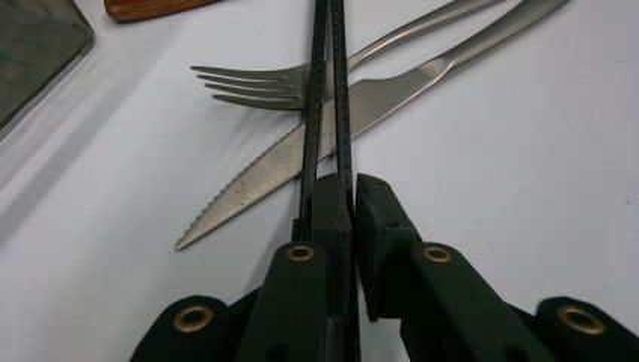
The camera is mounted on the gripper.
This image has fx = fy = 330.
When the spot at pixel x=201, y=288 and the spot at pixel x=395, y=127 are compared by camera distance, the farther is the spot at pixel x=395, y=127.
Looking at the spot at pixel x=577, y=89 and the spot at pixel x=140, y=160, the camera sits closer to the spot at pixel x=140, y=160.
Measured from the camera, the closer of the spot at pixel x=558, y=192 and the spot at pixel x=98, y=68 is the spot at pixel x=558, y=192.
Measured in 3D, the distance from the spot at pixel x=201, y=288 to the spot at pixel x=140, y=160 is 6 centimeters.
